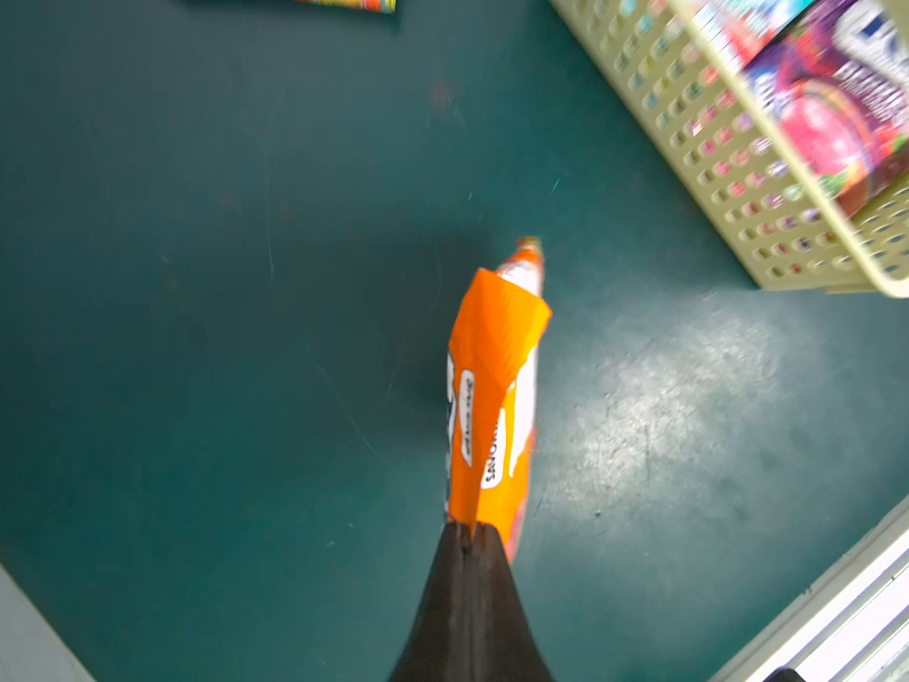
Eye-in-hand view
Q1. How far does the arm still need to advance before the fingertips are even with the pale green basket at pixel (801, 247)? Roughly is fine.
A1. 17 centimetres

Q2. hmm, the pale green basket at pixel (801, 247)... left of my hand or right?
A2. Right

